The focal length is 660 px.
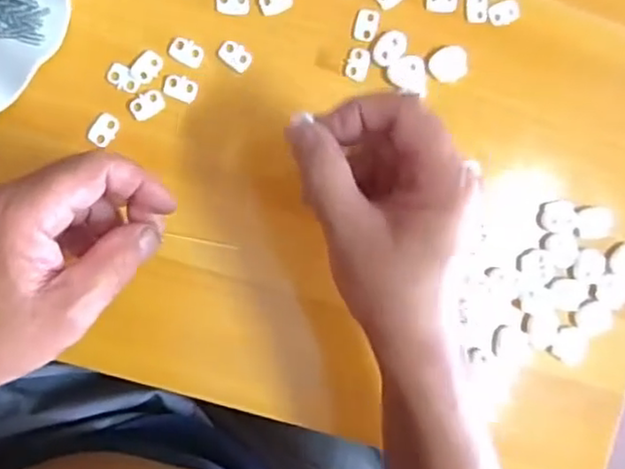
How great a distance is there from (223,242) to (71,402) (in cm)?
15.8

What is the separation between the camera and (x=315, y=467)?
19.40 inches

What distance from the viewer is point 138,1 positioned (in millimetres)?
367

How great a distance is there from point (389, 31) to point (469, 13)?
0.054 metres

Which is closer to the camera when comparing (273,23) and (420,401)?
(420,401)

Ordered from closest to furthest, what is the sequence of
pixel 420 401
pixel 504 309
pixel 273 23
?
pixel 420 401 < pixel 273 23 < pixel 504 309

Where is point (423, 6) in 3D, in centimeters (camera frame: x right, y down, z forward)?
(6.6, -13.9, 41.0)

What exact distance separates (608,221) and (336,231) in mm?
215

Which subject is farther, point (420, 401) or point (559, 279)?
point (559, 279)

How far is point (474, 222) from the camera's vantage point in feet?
1.378

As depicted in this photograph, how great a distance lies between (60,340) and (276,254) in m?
0.159

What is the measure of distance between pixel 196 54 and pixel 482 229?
0.668ft

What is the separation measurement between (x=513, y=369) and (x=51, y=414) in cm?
30.1

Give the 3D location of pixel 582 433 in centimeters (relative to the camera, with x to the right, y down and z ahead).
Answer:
(17.1, 12.8, 46.5)

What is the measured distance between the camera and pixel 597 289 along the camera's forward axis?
0.454 meters

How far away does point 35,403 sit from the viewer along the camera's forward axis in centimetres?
42.3

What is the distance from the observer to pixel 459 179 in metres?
0.306

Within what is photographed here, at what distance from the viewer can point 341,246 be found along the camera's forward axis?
31.9 cm

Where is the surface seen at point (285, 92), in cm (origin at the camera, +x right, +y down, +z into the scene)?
(-1.7, -8.5, 39.3)

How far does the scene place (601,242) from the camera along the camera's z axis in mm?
449

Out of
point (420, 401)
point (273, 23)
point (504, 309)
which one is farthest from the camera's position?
point (504, 309)

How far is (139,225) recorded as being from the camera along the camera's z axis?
310mm

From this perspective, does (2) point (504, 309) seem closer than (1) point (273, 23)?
No
